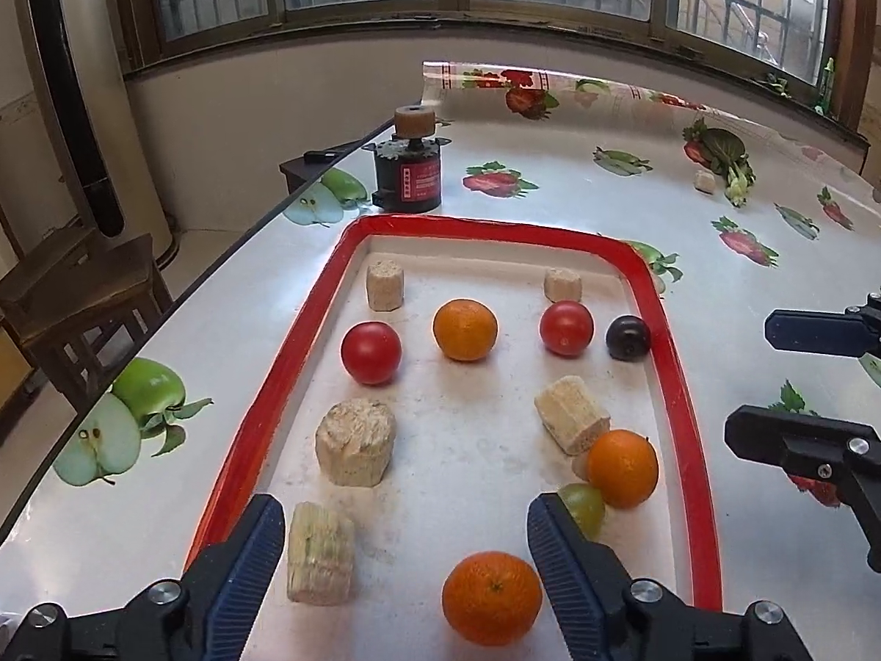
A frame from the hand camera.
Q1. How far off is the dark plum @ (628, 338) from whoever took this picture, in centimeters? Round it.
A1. I'd say 24 centimeters.

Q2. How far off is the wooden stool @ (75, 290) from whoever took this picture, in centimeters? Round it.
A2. I'd say 86 centimeters.

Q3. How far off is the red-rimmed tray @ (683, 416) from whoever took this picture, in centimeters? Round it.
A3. I'd say 19 centimeters.

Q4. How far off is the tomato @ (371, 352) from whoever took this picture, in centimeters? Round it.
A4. I'd say 23 centimeters.

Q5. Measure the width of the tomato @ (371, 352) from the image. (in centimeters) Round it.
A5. Around 3 centimeters across.

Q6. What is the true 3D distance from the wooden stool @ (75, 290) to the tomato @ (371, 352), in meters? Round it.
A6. ~1.02 meters

